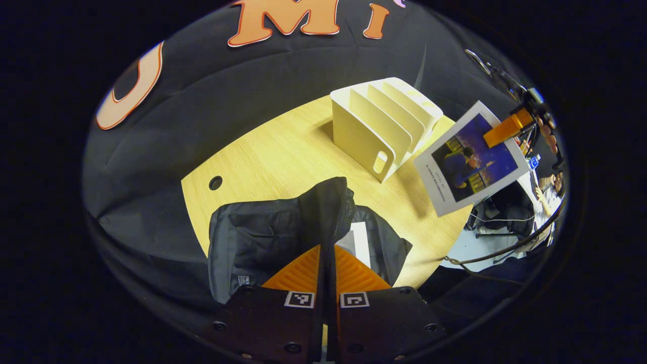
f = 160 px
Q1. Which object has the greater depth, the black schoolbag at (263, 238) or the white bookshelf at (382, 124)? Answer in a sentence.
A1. My answer is the white bookshelf.

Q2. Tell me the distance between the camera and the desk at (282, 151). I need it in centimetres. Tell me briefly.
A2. Maybe 50.6 centimeters.

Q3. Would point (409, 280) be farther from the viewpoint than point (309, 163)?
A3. No.

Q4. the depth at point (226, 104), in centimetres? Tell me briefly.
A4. Approximately 38.5 centimeters.

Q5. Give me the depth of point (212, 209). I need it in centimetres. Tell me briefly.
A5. Estimated at 41.4 centimeters.

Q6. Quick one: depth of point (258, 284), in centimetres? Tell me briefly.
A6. Roughly 25.6 centimeters from the viewpoint.

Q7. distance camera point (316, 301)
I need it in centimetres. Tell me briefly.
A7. 6.3 centimeters from the camera.

